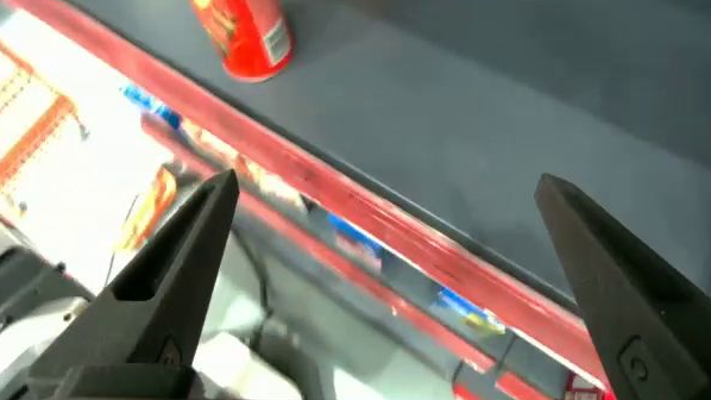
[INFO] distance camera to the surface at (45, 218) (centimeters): 129.2
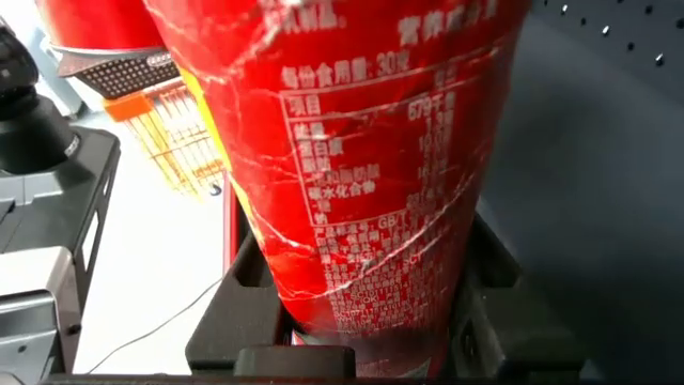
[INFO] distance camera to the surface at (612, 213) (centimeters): 19.0
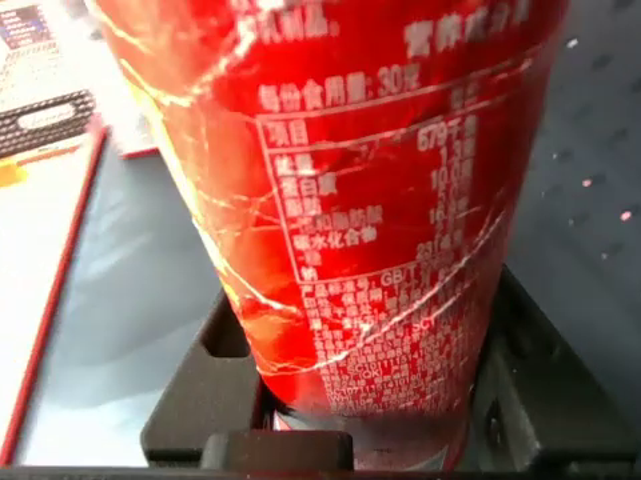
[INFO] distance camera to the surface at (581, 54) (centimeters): 18.7
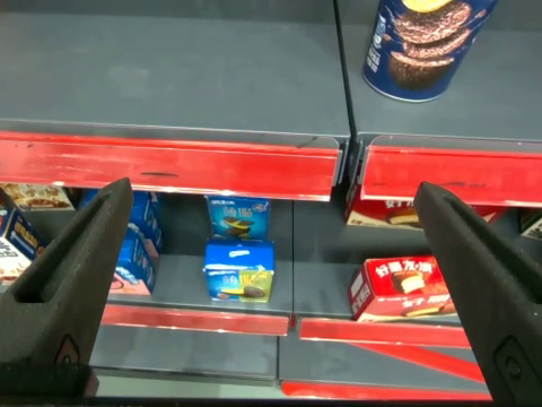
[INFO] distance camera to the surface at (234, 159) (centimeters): 27.7
